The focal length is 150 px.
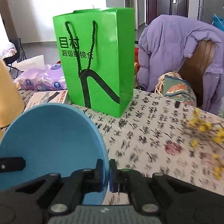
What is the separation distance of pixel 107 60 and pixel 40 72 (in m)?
0.323

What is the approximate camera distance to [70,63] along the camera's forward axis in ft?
1.241

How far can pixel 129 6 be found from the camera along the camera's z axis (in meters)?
3.057

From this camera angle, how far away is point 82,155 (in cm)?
17.8

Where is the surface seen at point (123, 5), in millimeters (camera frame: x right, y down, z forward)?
(258, -2189, 2631)

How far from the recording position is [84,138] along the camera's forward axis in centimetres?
17.3

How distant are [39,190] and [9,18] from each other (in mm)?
4707

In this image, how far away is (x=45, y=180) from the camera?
7.5cm

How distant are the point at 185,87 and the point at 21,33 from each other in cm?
420.0

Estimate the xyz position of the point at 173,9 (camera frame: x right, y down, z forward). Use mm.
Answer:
(1711, -2878, 3366)

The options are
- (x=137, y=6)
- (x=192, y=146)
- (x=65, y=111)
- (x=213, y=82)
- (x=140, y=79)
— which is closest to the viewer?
(x=65, y=111)

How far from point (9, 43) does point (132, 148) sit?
2.569 meters

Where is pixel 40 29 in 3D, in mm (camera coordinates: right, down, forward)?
(-1631, -1970, 2971)

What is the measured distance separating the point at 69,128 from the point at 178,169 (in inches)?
10.38

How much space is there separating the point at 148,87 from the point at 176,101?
0.551 m

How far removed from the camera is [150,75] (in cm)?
97.2

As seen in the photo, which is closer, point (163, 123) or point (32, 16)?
point (163, 123)

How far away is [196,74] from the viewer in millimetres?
817

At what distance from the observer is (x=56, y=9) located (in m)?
2.438

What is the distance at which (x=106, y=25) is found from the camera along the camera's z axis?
0.268 metres

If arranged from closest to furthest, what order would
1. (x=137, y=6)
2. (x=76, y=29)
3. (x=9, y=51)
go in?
(x=76, y=29) → (x=9, y=51) → (x=137, y=6)

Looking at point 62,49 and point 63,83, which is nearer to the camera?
point 62,49

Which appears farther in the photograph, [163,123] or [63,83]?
[63,83]
